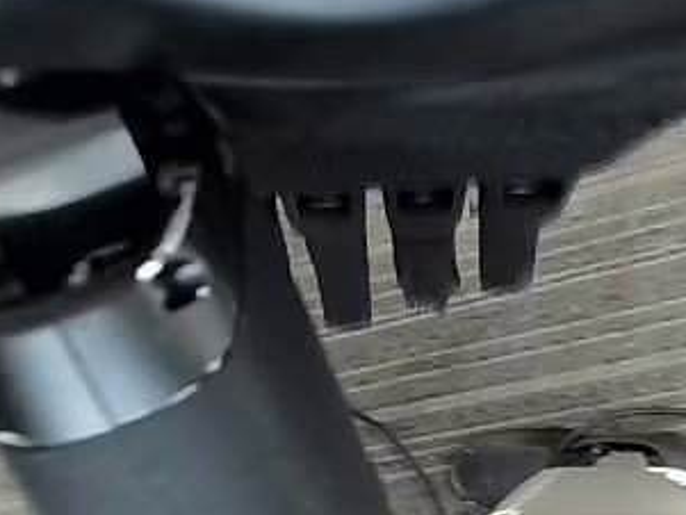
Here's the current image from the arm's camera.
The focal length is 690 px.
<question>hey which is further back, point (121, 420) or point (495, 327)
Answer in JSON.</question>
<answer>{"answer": "point (495, 327)"}</answer>
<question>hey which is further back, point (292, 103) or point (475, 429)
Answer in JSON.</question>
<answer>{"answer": "point (475, 429)"}</answer>
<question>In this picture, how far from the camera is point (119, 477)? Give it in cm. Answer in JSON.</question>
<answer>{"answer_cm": 6.3}</answer>
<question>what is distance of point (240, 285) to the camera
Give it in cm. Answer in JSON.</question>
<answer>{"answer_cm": 6.8}</answer>
